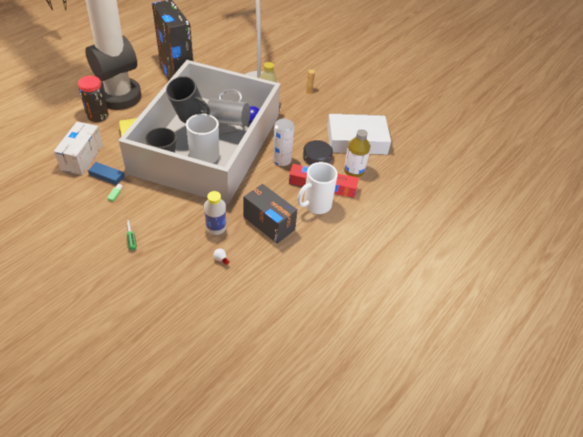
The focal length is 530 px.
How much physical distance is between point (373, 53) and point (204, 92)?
2.160 feet

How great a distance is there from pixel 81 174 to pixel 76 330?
47.9 cm

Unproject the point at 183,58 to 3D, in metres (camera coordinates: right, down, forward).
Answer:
(-0.329, -0.487, 1.627)

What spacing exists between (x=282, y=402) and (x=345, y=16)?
1.57 m

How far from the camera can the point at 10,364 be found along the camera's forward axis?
42.71 inches

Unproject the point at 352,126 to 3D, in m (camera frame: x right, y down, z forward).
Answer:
(0.179, -0.273, 1.579)

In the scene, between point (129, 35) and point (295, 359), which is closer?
point (295, 359)

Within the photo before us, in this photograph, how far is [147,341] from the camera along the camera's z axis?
3.732 ft

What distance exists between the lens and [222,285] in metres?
1.24

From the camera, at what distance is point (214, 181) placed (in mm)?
1362

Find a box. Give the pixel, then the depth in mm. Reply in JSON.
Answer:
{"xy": [171, 36], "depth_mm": 1557}

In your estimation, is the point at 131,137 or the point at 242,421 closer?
the point at 242,421

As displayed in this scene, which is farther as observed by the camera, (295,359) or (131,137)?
(131,137)

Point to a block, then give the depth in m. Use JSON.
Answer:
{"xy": [106, 173], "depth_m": 1.426}

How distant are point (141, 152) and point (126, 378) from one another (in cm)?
57.4

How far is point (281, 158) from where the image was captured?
1492mm

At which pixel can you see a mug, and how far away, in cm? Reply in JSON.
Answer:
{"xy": [230, 109], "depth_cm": 149.1}

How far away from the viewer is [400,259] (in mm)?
1329

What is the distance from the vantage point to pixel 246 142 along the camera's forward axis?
140.7 cm

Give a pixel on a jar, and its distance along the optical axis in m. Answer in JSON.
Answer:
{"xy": [93, 98], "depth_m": 1.521}

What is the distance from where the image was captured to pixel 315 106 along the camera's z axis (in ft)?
5.61
